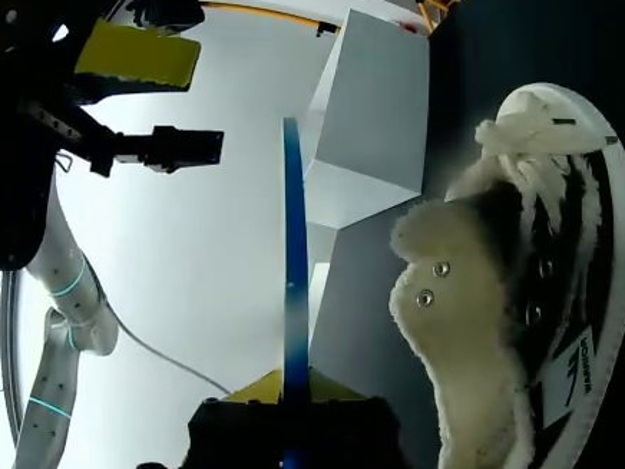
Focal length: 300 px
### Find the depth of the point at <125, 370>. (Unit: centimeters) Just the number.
137.0

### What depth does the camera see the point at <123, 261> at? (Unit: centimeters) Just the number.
143.6

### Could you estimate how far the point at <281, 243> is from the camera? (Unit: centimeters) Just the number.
160.1

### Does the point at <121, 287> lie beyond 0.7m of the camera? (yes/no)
Yes.

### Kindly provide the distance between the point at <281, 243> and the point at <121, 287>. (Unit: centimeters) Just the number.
94.7

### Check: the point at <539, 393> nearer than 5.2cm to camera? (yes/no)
No.

